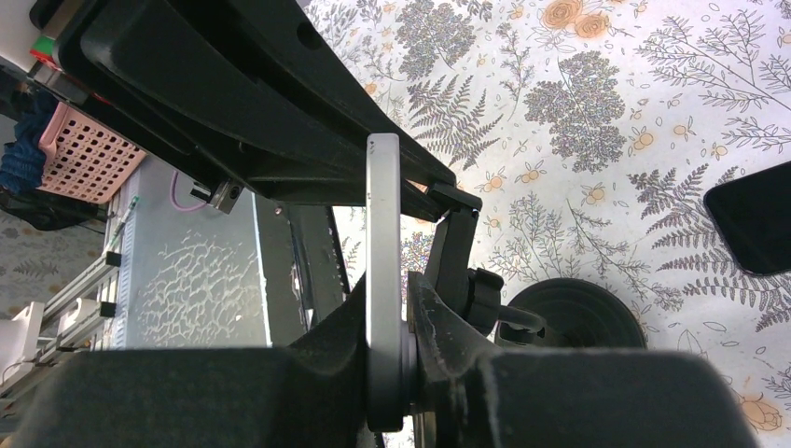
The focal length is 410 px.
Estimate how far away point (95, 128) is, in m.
0.78
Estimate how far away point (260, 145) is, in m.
0.12
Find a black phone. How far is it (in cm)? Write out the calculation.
Location: (748, 203)
Endpoints: (747, 175), (747, 271)
Size in the image = 271 - 175 = 96 px
Real size ≈ 7.0 cm
Depth = focal length · real size / size in the image = 410 · 7.0 / 96 = 29.9 cm
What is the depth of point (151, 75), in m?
0.10
